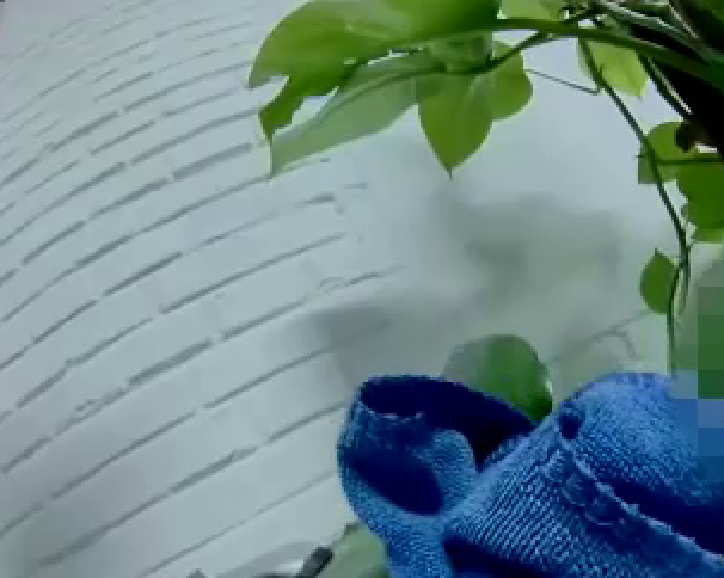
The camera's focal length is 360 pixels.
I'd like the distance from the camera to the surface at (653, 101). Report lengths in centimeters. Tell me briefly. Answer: Close to 67.8 cm.
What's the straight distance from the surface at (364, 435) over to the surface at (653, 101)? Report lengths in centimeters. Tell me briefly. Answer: ~100.9 cm
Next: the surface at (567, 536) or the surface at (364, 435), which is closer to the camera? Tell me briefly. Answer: the surface at (567, 536)
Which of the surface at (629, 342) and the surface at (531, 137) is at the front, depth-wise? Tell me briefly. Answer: It's the surface at (629, 342).
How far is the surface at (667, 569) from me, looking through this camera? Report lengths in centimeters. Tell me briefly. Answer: The surface at (667, 569) sits about 4.0 cm away.
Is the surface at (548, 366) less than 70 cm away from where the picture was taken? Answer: yes
